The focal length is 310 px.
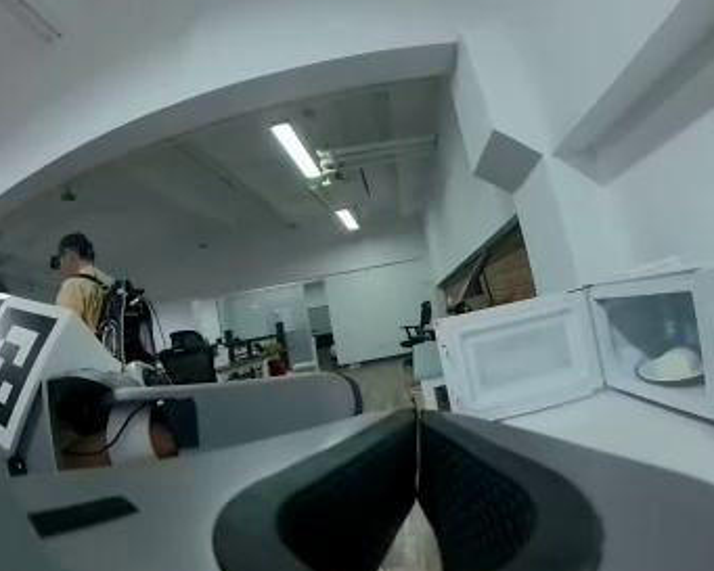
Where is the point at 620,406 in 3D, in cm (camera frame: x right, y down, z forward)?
(50.7, 25.9, 47.6)

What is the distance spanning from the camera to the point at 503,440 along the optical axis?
0.079m

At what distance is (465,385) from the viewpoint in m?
0.652

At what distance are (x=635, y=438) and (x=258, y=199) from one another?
16.469 feet

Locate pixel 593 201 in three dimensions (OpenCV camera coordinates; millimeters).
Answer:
(806, -282, 867)

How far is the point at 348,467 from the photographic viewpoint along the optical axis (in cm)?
7.9

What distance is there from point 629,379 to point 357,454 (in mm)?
688

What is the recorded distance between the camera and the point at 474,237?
98.23 inches

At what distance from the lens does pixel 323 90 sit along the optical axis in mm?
1396

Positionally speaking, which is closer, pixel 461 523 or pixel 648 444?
pixel 461 523

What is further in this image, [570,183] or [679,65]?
[570,183]

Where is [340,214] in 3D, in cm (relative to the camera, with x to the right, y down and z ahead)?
(-27.4, -108.7, 482.0)

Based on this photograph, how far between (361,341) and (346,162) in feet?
8.771

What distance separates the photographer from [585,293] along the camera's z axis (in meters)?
0.586

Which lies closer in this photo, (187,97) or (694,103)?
(694,103)

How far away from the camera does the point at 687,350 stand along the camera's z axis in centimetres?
38.4

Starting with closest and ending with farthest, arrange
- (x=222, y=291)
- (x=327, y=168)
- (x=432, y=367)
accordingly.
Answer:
(x=432, y=367) → (x=327, y=168) → (x=222, y=291)

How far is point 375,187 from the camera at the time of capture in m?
4.653

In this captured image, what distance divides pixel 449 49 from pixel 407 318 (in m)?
4.016

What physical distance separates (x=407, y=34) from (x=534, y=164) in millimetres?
829

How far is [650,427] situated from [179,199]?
196.68 inches

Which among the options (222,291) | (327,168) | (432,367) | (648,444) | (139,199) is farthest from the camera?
(222,291)

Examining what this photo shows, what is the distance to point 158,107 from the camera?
1338 millimetres
